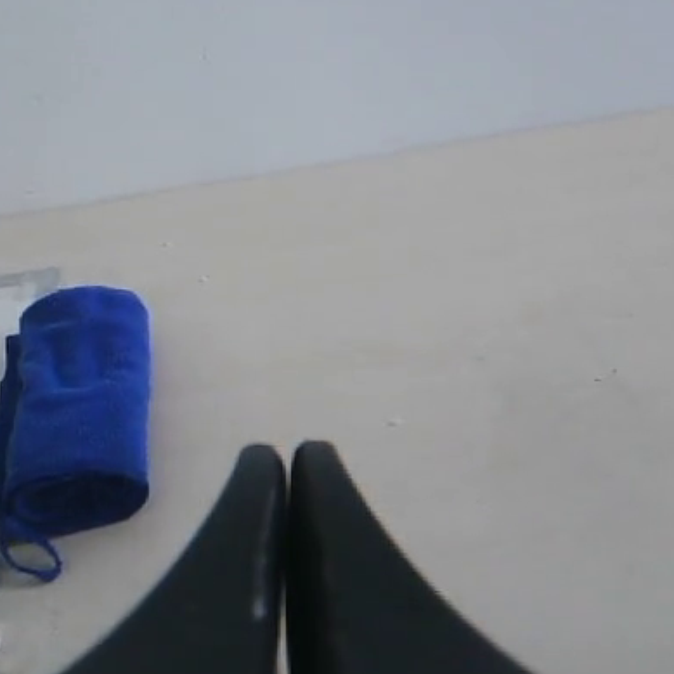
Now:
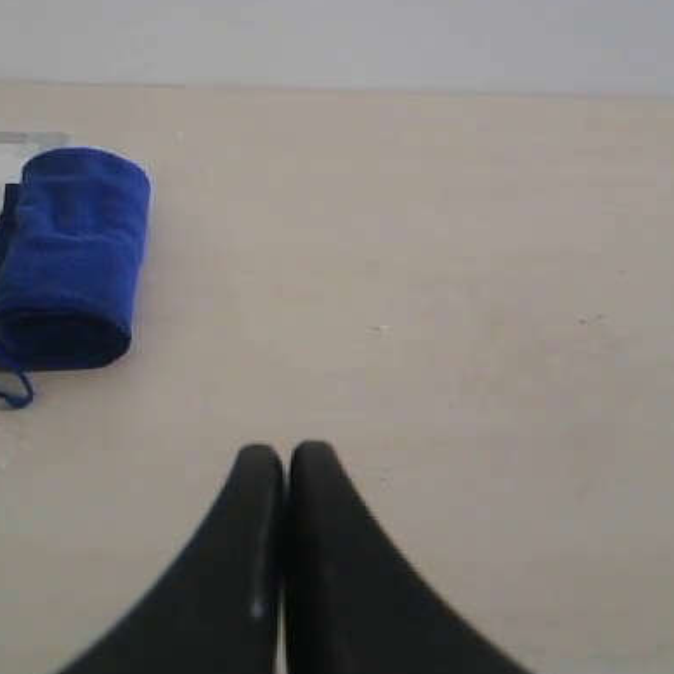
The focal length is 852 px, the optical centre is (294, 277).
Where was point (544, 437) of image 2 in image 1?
[579, 518]
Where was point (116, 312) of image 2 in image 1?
[130, 464]
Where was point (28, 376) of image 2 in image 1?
[53, 545]
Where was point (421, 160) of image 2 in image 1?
[410, 227]
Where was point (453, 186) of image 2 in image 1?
[445, 250]
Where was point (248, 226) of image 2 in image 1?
[249, 332]
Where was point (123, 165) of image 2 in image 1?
[117, 296]
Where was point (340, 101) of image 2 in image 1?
[321, 177]
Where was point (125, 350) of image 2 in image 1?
[145, 499]
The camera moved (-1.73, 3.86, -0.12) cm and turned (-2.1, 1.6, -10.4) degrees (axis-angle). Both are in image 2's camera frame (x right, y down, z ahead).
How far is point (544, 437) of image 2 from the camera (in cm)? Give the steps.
Same point in image 1: (579, 518)
Lens distortion: small
With the camera's turn undone = (579, 518) rotated by (2.1, -1.6, 10.4) degrees = (506, 527)
Disparity in y = 527 − 437 = 90 px
Pixels from centre = 527 − 277 = 250 px
Depth = (focal length × move down − pixels from centre × move ahead) / disparity = (852 × 3.86 − 250 × (-0.12)) / 90 = (3288.72 − (-30)) / 90 = 3318.72 / 90 = 36.9 cm
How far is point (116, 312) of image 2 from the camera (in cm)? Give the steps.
Same point in image 1: (130, 464)
Lens distortion: small
With the camera's turn undone = (130, 464) rotated by (2.1, -1.6, 10.4) degrees = (78, 398)
Disparity in y = 398 − 312 = 86 px
Pixels from centre = 398 − 277 = 121 px
Depth = (focal length × move down − pixels from centre × move ahead) / disparity = (852 × 3.86 − 121 × (-0.12)) / 86 = (3288.72 − (-14.52)) / 86 = 3303.24 / 86 = 38.4 cm
